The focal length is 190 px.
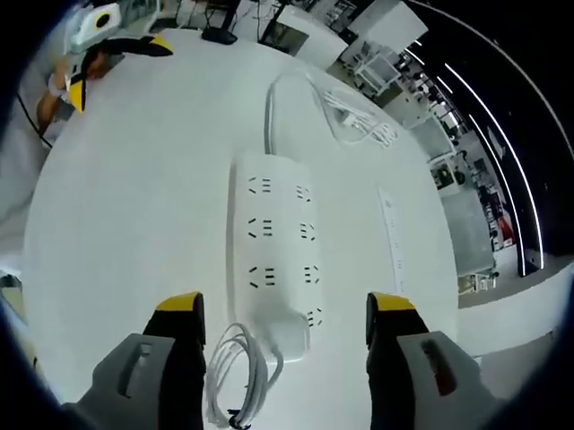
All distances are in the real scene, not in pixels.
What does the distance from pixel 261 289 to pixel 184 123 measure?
0.224 metres

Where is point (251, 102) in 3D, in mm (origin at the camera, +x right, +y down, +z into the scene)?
(-58, -187, 275)

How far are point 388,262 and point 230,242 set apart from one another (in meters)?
0.274

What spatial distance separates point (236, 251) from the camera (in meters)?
0.171

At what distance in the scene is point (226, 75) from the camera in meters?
0.275

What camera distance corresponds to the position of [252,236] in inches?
6.78

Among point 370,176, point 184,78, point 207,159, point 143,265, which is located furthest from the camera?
point 370,176

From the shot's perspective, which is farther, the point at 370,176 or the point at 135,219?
the point at 370,176

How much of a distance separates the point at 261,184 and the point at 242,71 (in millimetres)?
290

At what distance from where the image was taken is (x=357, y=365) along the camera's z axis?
0.200 m

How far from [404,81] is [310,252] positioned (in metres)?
5.026

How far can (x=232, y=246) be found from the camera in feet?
0.607

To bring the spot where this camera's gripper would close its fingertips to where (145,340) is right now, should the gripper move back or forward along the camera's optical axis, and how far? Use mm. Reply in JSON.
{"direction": "back", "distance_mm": 77}

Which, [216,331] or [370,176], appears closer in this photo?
[216,331]

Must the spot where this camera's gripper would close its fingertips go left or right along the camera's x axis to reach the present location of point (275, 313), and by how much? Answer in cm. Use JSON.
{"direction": "left", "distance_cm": 2.0}

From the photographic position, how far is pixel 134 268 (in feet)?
0.429

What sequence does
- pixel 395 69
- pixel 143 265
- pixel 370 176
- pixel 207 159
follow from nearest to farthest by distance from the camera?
pixel 143 265 < pixel 207 159 < pixel 370 176 < pixel 395 69

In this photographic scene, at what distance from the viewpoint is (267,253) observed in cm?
17.0

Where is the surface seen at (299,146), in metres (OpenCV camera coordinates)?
(0.021, -0.107, 0.286)

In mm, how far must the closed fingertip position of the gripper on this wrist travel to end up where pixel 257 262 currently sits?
53

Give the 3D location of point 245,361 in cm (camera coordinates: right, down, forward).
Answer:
(-4.1, 15.0, 14.7)

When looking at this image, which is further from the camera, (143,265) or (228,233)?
(228,233)

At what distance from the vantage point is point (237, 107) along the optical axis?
0.257m

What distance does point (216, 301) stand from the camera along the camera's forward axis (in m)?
0.161

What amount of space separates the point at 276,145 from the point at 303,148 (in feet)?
0.162

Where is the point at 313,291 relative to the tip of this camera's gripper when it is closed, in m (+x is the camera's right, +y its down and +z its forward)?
(0.016, 0.021, 0.048)

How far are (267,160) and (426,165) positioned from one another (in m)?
0.876
